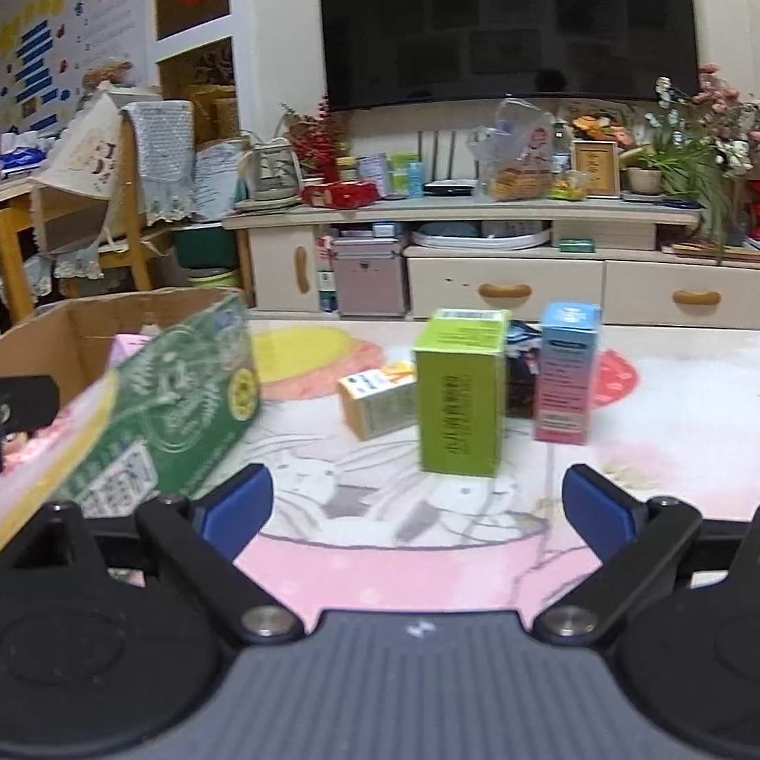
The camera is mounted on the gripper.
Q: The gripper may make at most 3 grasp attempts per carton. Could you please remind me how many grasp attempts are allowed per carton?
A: 3 attempts
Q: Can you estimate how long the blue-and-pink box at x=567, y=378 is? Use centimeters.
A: 9.1
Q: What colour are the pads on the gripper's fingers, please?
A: The pads on the gripper's fingers are blue.
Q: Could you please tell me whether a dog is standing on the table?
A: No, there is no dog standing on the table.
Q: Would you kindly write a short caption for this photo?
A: A robot gripper faces several small cartons on a table decorated with rabbits in a living room.
